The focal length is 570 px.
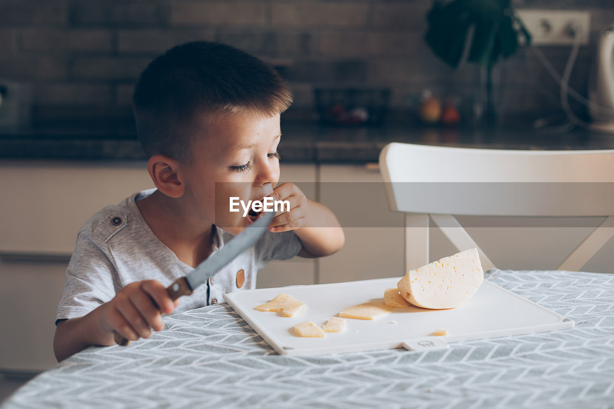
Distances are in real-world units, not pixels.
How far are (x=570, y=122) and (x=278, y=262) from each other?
1085 millimetres

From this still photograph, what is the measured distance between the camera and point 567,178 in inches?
37.5

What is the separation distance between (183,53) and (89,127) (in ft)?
3.15

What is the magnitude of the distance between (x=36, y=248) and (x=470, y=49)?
1.32m

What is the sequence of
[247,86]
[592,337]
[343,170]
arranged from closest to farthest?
[592,337] → [247,86] → [343,170]

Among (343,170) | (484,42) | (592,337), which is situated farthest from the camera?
(484,42)

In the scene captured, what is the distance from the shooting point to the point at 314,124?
183 centimetres

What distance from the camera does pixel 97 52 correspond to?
75.6 inches

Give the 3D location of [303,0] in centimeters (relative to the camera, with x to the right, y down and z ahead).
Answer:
(-1, -67, 187)

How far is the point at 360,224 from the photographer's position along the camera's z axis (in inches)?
55.5

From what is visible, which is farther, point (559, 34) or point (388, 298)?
point (559, 34)

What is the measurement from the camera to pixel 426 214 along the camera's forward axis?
93cm

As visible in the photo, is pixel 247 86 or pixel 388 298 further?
pixel 247 86

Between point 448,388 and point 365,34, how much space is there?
162 cm

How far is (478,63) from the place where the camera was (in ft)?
5.50

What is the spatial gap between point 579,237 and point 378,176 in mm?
509

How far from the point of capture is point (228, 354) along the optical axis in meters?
0.50

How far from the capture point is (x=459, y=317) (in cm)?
58

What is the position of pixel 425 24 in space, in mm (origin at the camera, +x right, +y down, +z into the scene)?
(387, -590, 1861)

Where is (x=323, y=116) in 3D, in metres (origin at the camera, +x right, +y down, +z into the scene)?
(0.05, -0.28, 1.78)

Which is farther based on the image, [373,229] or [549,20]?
[549,20]

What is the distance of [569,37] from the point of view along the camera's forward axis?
6.05ft

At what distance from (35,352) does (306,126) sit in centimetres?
99
